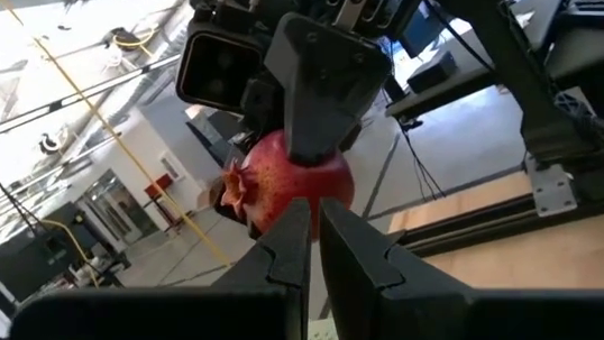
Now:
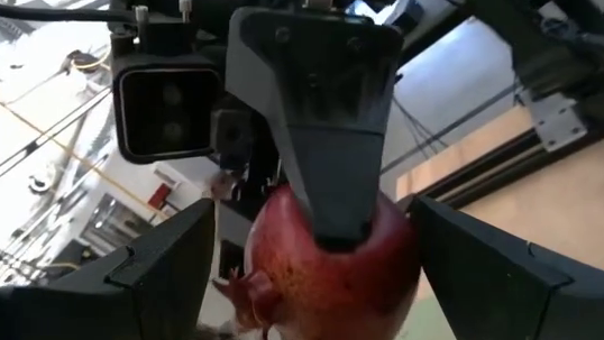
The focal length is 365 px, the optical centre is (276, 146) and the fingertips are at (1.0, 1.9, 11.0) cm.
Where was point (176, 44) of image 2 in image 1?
[239, 25]
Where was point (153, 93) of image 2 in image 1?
[212, 55]
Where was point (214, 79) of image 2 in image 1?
[257, 57]
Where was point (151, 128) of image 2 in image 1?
[202, 79]
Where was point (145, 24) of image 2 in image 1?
[222, 4]
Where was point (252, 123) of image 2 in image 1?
[273, 96]
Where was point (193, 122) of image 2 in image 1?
[232, 84]
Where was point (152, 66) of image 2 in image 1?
[218, 35]
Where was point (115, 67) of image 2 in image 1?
[191, 29]
